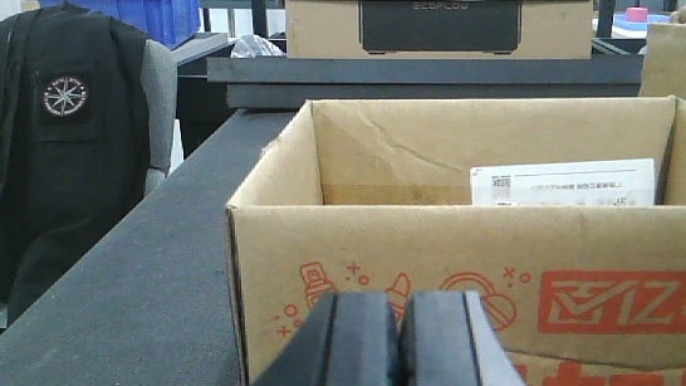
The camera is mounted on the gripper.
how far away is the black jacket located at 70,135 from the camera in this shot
Roughly 111.6 centimetres from the viewpoint.
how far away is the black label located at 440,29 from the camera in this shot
Roughly 96.4 centimetres from the viewpoint.
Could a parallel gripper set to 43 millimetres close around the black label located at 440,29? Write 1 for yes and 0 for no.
0
